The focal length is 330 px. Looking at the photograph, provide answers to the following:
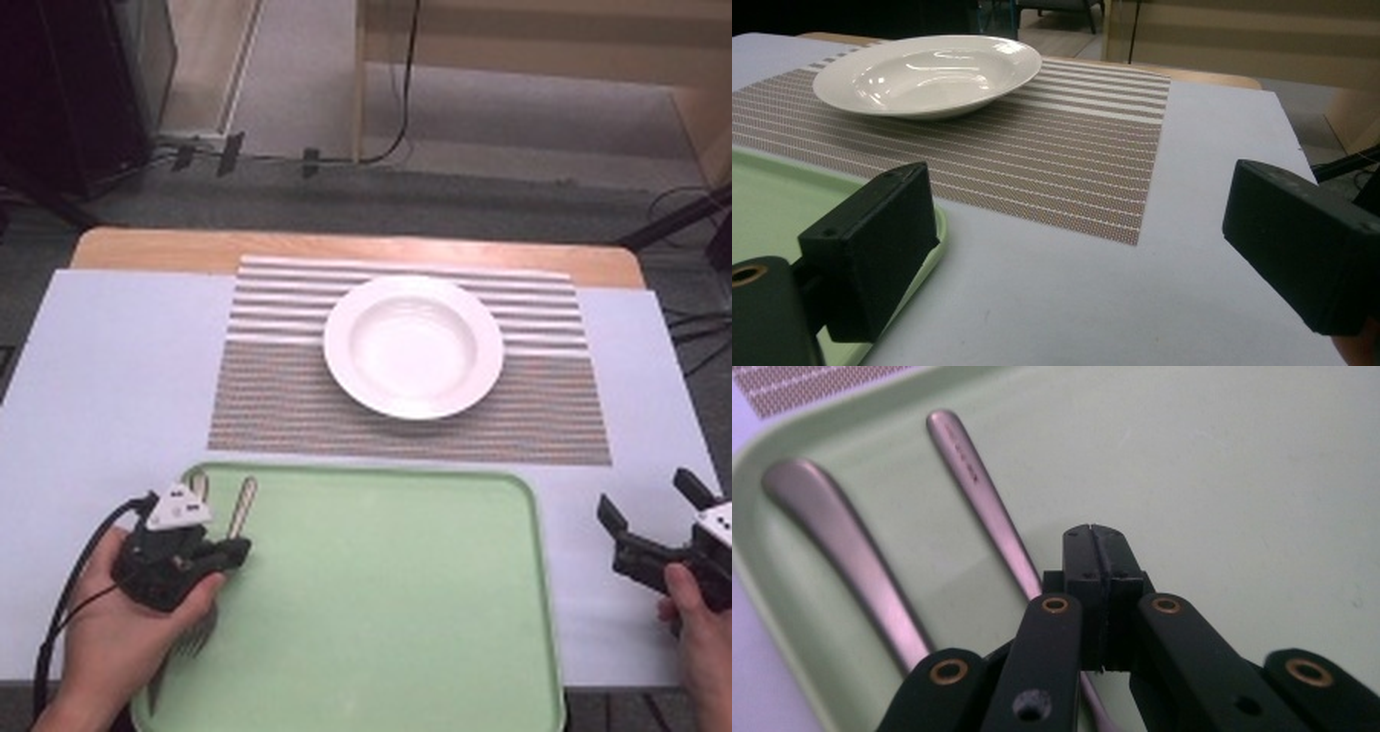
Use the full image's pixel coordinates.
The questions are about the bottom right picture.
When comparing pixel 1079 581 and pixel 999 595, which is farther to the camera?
pixel 999 595

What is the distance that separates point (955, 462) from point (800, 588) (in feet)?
0.215

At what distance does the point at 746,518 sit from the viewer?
0.327 feet

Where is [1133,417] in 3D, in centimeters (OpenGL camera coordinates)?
(3.5, 6.1, -15.2)

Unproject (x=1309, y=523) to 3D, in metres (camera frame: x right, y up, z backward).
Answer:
(0.112, 0.011, -0.146)

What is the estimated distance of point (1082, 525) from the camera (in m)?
0.124

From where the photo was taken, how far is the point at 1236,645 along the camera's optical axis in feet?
0.391

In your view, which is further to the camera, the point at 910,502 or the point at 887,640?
the point at 910,502

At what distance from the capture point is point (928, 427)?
5.15 inches

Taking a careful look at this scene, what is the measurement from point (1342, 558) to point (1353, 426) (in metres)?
0.086

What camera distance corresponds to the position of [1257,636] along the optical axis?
0.122 m

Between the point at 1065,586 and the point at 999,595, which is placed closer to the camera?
the point at 1065,586

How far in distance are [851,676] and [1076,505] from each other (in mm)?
92

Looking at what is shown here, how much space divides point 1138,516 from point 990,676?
9.2cm

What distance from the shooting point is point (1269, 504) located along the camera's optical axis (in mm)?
146

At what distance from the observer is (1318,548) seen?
0.466ft

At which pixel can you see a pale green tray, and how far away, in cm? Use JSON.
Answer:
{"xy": [1227, 481], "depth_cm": 14.7}

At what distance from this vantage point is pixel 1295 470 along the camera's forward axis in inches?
6.18
